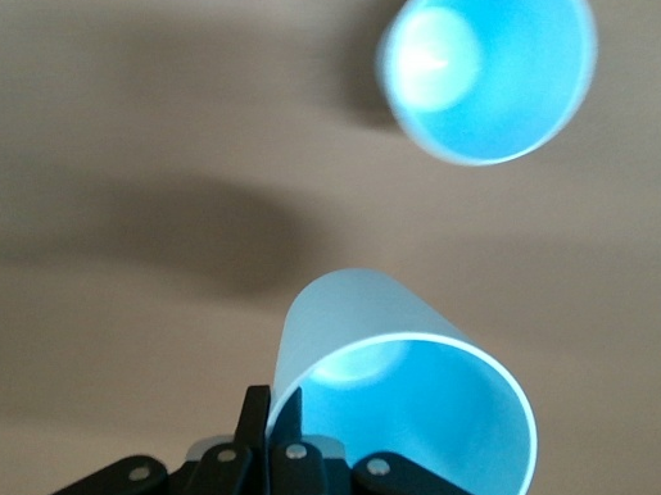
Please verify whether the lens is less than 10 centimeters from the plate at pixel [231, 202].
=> I can't see the plate here.
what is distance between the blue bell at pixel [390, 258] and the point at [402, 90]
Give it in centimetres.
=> There isn't a blue bell in this view.
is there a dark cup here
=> Nope
